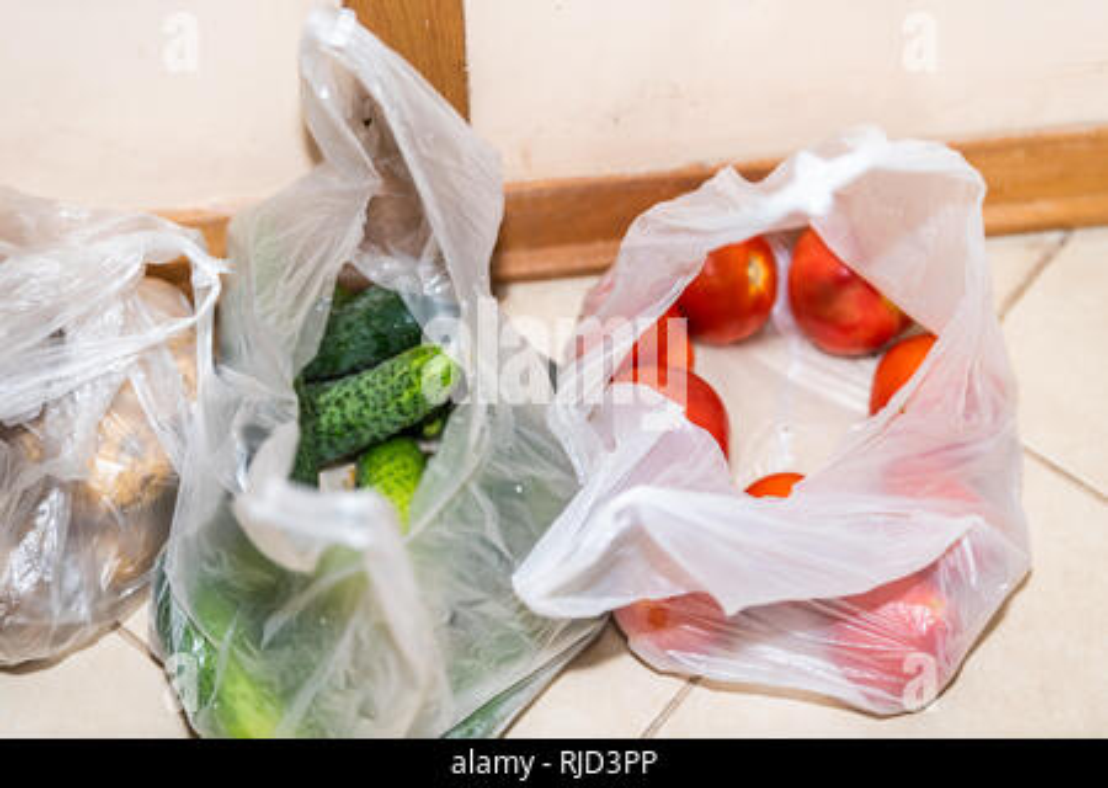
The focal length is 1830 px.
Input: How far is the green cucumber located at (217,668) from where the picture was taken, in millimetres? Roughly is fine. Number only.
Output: 933
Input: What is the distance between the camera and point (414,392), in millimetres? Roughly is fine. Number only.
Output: 980
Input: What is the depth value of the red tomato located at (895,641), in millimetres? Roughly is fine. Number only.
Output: 952
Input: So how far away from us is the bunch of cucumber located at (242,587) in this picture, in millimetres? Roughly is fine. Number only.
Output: 946
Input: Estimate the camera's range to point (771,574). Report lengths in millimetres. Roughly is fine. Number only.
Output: 912
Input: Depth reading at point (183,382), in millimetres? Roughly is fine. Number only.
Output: 1002
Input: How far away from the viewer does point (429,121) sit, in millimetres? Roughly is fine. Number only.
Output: 955
